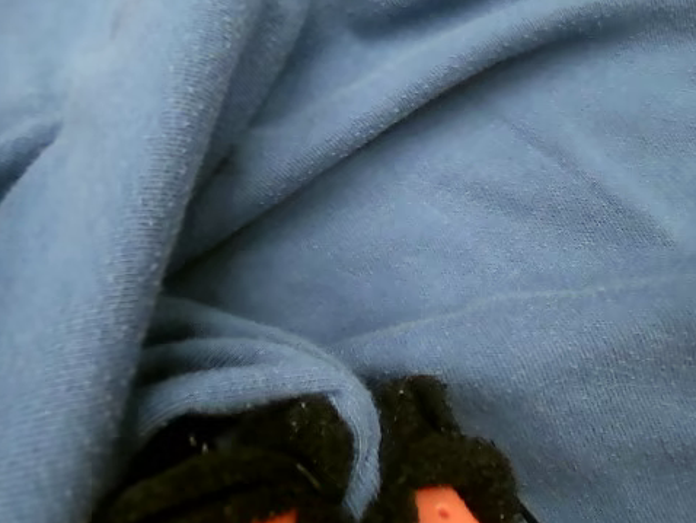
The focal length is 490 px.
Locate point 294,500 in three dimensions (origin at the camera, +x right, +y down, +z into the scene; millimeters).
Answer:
(-9, 38, 82)

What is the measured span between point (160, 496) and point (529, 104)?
0.113 m

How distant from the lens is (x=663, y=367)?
0.102 meters

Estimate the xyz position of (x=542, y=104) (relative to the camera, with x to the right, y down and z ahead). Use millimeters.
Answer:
(47, -38, 120)

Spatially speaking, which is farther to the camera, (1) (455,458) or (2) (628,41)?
(2) (628,41)

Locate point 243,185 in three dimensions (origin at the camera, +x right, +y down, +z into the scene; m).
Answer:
(-0.025, -0.018, 0.115)

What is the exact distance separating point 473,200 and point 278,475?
0.238 ft

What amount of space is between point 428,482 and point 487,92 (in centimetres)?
8.9

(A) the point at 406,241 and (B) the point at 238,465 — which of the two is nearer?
(B) the point at 238,465

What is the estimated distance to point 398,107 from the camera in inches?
4.61

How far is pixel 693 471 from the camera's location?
0.099 metres

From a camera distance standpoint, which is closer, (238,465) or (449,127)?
(238,465)

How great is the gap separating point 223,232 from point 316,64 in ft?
0.166

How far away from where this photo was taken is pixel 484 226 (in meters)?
0.115

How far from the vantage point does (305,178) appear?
0.382ft

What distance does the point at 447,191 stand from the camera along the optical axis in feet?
0.387

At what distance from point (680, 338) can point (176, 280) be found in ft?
0.358

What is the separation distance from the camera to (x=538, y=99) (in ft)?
0.396

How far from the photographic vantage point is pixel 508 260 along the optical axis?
0.113 m

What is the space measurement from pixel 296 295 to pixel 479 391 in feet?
0.146

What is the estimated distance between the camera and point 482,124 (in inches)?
4.76
